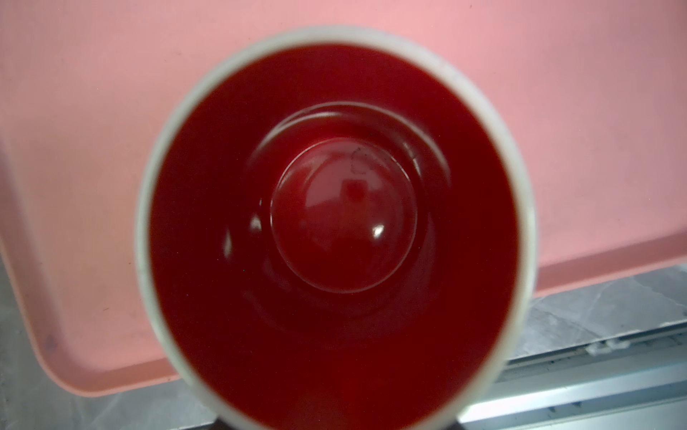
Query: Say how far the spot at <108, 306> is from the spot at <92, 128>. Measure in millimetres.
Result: 100 millimetres
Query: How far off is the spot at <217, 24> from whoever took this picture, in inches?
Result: 5.1 inches
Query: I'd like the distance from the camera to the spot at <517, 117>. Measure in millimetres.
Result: 118 millimetres
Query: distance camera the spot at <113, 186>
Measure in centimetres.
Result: 14.2 centimetres
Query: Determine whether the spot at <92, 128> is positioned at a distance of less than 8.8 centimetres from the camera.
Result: no
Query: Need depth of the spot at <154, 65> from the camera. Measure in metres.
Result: 0.134 metres
